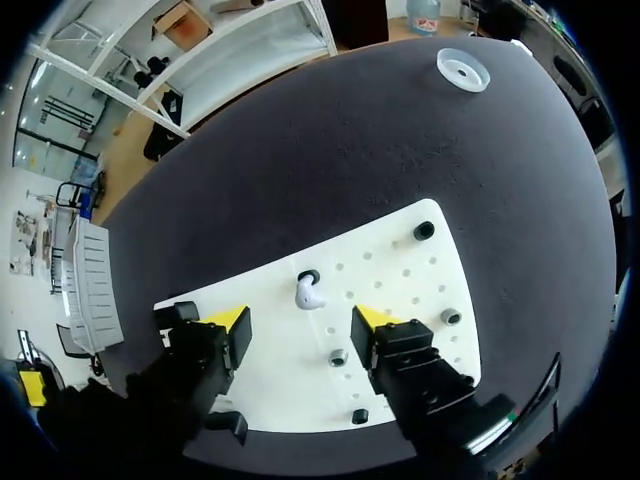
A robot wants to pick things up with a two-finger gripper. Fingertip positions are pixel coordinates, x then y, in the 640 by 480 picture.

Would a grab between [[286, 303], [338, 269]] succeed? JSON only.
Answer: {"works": true}

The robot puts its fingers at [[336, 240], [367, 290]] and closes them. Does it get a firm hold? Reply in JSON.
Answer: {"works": false, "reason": "misses"}

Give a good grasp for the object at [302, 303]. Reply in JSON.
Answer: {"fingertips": [[290, 298], [334, 275]]}

